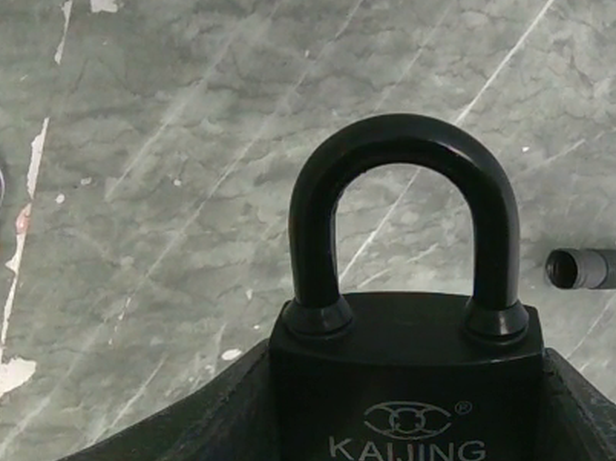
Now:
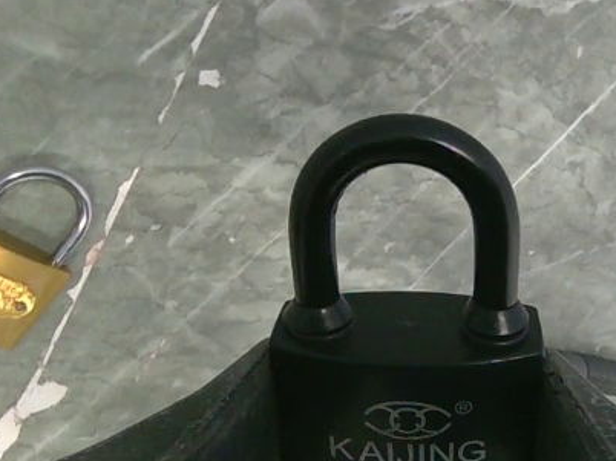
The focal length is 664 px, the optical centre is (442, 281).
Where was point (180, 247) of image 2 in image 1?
[120, 199]
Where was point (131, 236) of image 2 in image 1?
[60, 195]
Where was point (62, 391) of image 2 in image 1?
[31, 366]
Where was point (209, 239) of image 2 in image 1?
[151, 186]
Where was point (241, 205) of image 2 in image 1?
[178, 144]
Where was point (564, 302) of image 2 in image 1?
[572, 197]
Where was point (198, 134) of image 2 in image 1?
[107, 69]
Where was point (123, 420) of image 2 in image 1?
[106, 386]
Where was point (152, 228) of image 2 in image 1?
[82, 183]
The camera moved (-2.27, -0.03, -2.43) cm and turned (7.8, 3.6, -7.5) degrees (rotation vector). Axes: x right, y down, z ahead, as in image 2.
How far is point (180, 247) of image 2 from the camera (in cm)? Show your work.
Match in image 1: (120, 199)
Lens distortion: small
Without the rotation = (120, 199) rotated by (-7.8, -3.6, 7.5) degrees = (79, 244)
Disparity in x = 79 - 180 = -101 px
Pixels from centre = 79 - 442 = -363 px
Depth = (focal length * move right - pixels from centre * move ahead) / disparity = (664 * (-2.27) - (-363) * (-2.43)) / (-101) = (-1507.28 - 882.09) / (-101) = -2389.37 / (-101) = 23.7 cm
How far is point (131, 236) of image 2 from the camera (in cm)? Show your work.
Match in image 1: (60, 195)
Lens distortion: small
Without the rotation = (60, 195) rotated by (-7.8, -3.6, 7.5) degrees = (17, 231)
Disparity in x = 17 - 131 = -114 px
Pixels from centre = 17 - 442 = -425 px
Depth = (focal length * move right - pixels from centre * move ahead) / disparity = (664 * (-2.27) - (-425) * (-2.43)) / (-114) = (-1507.28 - 1032.75) / (-114) = -2540.03 / (-114) = 22.3 cm
